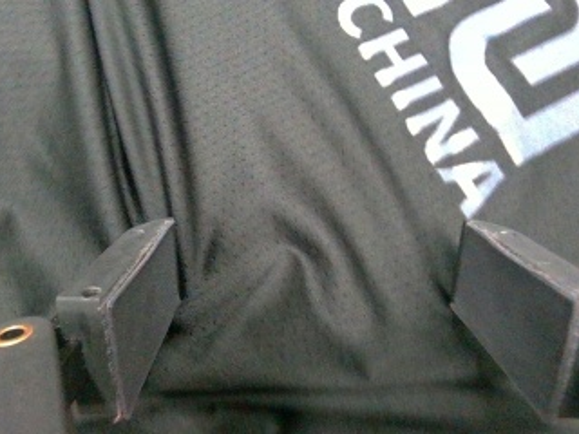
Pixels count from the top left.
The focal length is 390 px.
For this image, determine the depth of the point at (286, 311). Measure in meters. 0.092
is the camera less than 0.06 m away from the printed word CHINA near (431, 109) No.
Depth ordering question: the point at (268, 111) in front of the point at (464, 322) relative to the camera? No.
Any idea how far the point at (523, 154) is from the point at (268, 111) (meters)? 0.079
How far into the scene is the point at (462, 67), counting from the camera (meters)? 0.126
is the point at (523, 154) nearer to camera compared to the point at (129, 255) No.
